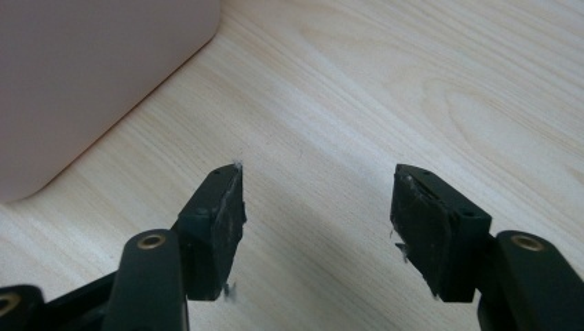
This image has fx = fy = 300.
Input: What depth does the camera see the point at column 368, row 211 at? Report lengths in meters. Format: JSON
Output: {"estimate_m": 0.138}
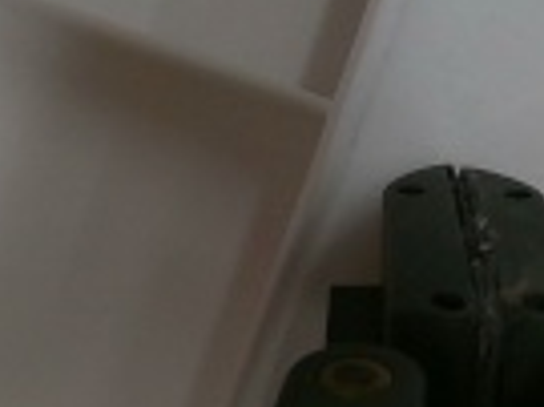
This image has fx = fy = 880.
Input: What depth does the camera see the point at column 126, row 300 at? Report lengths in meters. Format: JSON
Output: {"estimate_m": 0.120}
